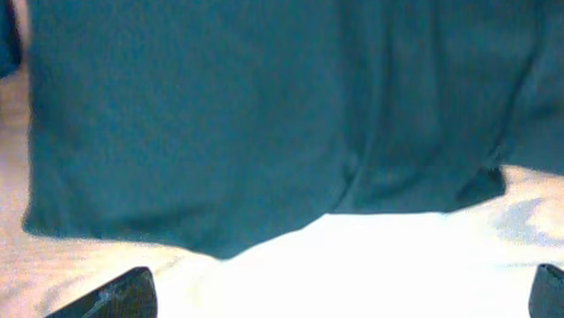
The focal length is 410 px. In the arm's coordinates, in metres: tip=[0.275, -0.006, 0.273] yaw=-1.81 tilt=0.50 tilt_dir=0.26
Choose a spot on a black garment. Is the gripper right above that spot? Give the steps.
Black garment: at (297, 70)
Spot straight below the gripper: (423, 191)
Offset right in the image ≈ -0.120 m
Offset up in the image ≈ 0.114 m
Image right, in the arm's axes = (cos(yaw), sin(yaw)) = (cos(-1.81), sin(-1.81)) = (-0.237, -0.972)
Image up, in the arm's axes = (-sin(yaw), cos(yaw)) = (0.972, -0.237)
Move = offset right * image right + offset up * image up = -0.120 * (-0.237, -0.972) + 0.114 * (0.972, -0.237) = (0.139, 0.090) m
Goal = tip + move = (0.275, -0.006) + (0.139, 0.090) = (0.414, 0.084) m
Distance to move = sqrt(0.139^2 + 0.090^2) = 0.166 m
Lined up (within 0.02 m)? 0.166 >= 0.02, so no
